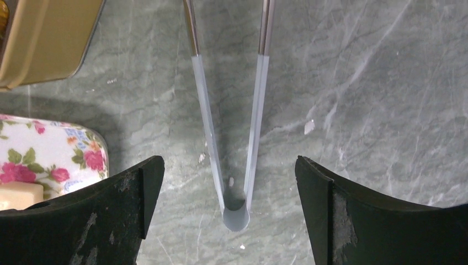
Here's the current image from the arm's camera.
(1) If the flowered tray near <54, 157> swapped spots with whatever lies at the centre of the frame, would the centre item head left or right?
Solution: left
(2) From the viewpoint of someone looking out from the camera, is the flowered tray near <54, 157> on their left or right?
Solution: left
